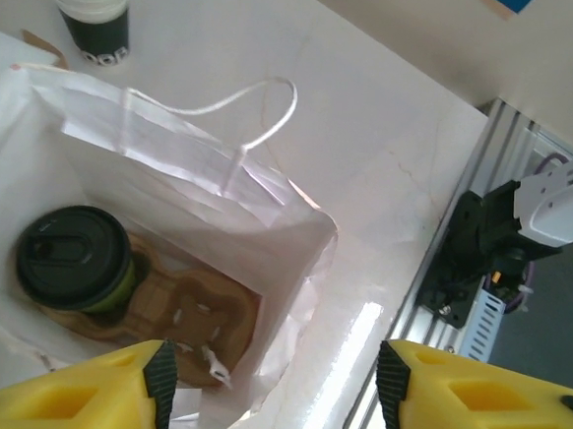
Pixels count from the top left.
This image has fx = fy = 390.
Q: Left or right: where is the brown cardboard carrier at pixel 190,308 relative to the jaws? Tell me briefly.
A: Left!
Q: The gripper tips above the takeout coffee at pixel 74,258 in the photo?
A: No.
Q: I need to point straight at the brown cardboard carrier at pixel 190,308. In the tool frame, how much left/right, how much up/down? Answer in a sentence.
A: You'd move 0.091 metres to the left and 0.207 metres down.
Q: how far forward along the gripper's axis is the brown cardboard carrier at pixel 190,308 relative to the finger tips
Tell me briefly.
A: 0.271 metres in the pointing direction.
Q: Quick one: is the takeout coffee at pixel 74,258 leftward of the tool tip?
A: Yes.
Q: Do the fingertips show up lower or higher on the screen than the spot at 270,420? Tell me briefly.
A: In the frame, the fingertips appear higher than the spot at 270,420.
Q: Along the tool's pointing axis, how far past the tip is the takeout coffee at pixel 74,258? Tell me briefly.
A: Around 0.192 metres to go.
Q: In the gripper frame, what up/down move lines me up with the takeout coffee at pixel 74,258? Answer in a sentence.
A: In the gripper's own frame, the vertical correction needed to align with the takeout coffee at pixel 74,258 is 0.093 metres down.
